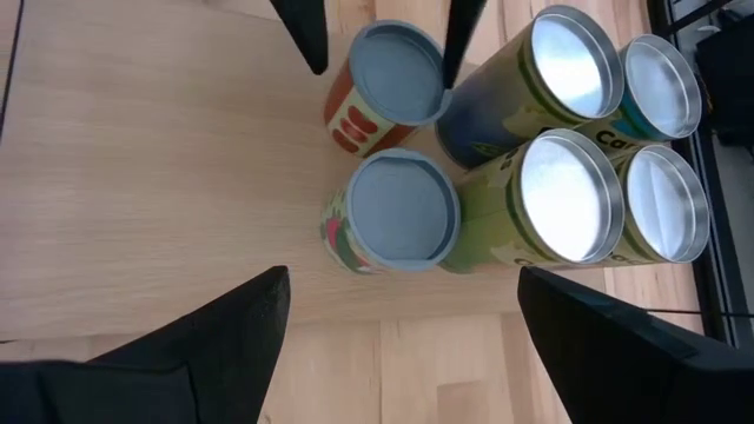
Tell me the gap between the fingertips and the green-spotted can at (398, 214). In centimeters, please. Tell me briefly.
The separation between the fingertips and the green-spotted can at (398, 214) measures 9.1 cm.
